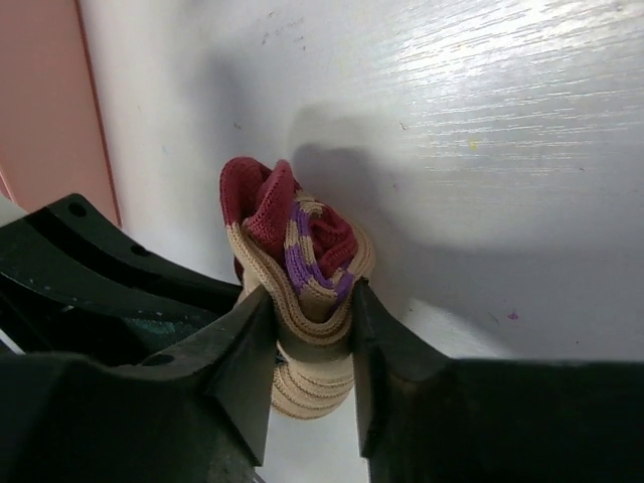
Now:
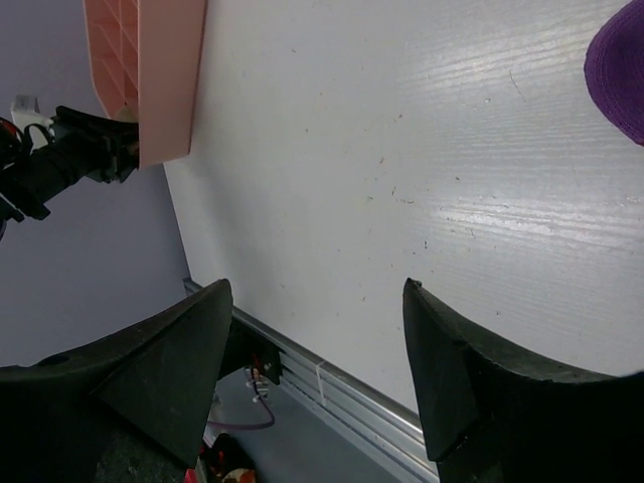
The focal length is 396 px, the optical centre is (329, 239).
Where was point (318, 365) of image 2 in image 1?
out of view
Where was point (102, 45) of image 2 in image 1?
out of view
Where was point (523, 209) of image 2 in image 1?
out of view
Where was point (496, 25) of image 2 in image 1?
out of view
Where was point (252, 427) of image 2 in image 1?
out of view
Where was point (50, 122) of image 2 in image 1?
out of view
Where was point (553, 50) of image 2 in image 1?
out of view
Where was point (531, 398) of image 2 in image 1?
on the gripper
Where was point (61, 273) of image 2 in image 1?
out of view
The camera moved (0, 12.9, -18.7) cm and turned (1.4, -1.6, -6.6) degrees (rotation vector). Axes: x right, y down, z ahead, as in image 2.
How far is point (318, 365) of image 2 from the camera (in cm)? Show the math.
Match in image 1: out of view, so can't triangulate
Depth by eye ≈ 51.6 cm
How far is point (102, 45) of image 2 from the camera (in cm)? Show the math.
Match in image 1: out of view, so can't triangulate
Depth by eye ≈ 65.2 cm
